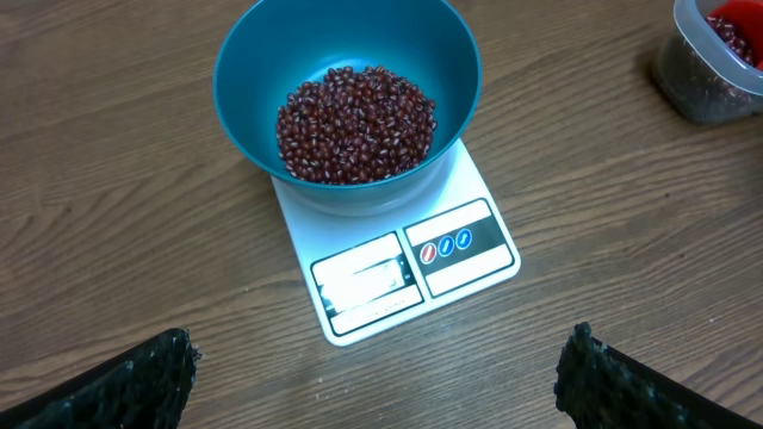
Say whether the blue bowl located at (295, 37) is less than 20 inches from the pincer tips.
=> yes
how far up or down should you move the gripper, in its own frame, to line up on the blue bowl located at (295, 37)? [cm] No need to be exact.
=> 6 centimetres up
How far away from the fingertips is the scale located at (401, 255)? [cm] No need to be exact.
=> around 19 centimetres
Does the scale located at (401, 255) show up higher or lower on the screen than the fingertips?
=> higher
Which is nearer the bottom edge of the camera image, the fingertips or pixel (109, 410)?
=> pixel (109, 410)
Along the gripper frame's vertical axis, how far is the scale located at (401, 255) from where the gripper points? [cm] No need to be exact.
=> 8 centimetres down
